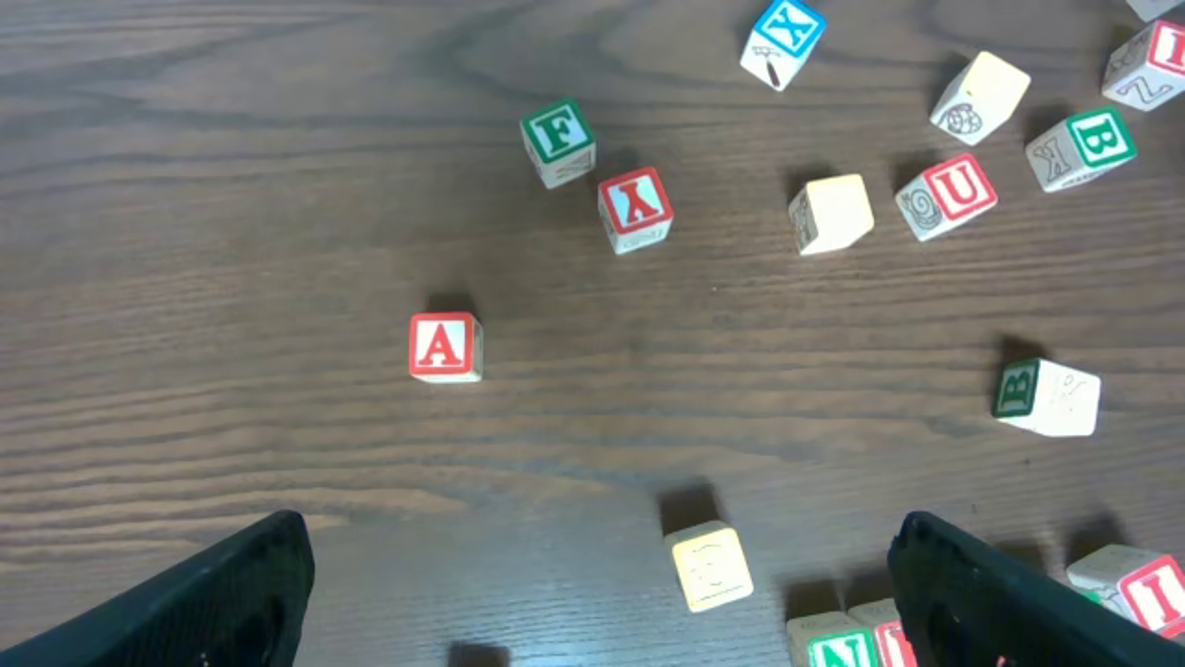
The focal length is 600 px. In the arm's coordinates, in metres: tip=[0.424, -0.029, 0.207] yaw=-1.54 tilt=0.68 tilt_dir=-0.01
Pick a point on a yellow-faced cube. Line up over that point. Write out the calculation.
Yellow-faced cube: at (706, 545)
Spot straight below the gripper: (581, 494)
Offset right in the image ≈ 0.057 m
Offset up in the image ≈ -0.021 m
Image right, in the arm's axes = (cos(yaw), sin(yaw)) = (cos(-1.54), sin(-1.54)) = (0.031, -1.000)
Image up, in the arm's axes = (-sin(yaw), cos(yaw)) = (1.000, 0.031)
Move = offset right · image right + offset up · image up = 0.057 · (0.031, -1.000) + (-0.021) · (1.000, 0.031) = (-0.019, -0.058) m
New position = tip + move = (0.424, -0.029) + (-0.019, -0.058) = (0.405, -0.087) m
Distance to move = √((-0.019)² + (-0.058)²) = 0.061 m
Lined up to begin with (within 0.02 m)? 0.061 ≥ 0.02, so no
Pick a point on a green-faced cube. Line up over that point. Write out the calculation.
Green-faced cube: at (558, 132)
Spot straight below the gripper: (581, 494)
Offset right in the image ≈ -0.013 m
Offset up in the image ≈ 0.181 m
Image right, in the arm's axes = (cos(yaw), sin(yaw)) = (cos(-1.54), sin(-1.54)) = (0.031, -1.000)
Image up, in the arm's axes = (-sin(yaw), cos(yaw)) = (1.000, 0.031)
Move = offset right · image right + offset up · image up = -0.013 · (0.031, -1.000) + 0.181 · (1.000, 0.031) = (0.181, 0.019) m
New position = tip + move = (0.424, -0.029) + (0.181, 0.019) = (0.605, -0.010) m
Distance to move = √(0.181² + 0.019²) = 0.182 m
Lined up to begin with (within 0.02 m)? 0.182 ≥ 0.02, so no
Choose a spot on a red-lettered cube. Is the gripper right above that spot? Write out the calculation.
Red-lettered cube: at (447, 345)
Spot straight below the gripper: (581, 494)
Offset right in the image ≈ -0.065 m
Offset up in the image ≈ 0.070 m
Image right, in the arm's axes = (cos(yaw), sin(yaw)) = (cos(-1.54), sin(-1.54)) = (0.031, -1.000)
Image up, in the arm's axes = (-sin(yaw), cos(yaw)) = (1.000, 0.031)
Move = offset right · image right + offset up · image up = -0.065 · (0.031, -1.000) + 0.070 · (1.000, 0.031) = (0.068, 0.067) m
New position = tip + move = (0.424, -0.029) + (0.068, 0.067) = (0.492, 0.038) m
Distance to move = √(0.068² + 0.067²) = 0.095 m
Lined up (within 0.02 m)? 0.095 ≥ 0.02, so no
